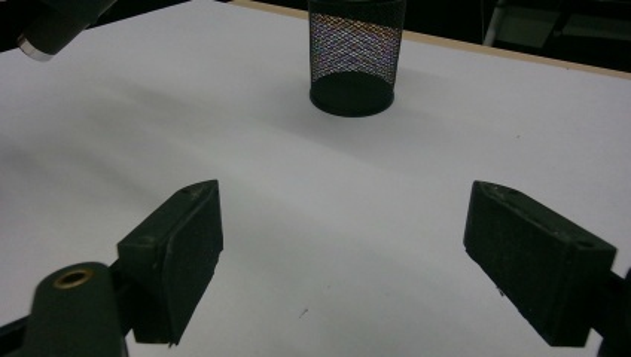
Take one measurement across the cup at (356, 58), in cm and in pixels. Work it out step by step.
Physical size ≈ 7.5 cm
Opposite edges: (310, 58), (398, 58)
Apparent size = 398 - 310 = 88 px
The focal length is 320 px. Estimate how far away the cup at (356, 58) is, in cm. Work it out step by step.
Distance from the camera = focal length × physical size / apparent size = 320 × 7.5 / 88 = 27.3 cm
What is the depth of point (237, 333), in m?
0.16
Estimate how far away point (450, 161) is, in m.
0.25
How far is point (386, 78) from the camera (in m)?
0.28
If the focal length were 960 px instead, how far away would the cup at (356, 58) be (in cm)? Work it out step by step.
Distance from the camera = focal length × physical size / apparent size = 960 × 7.5 / 88 = 81.8 cm
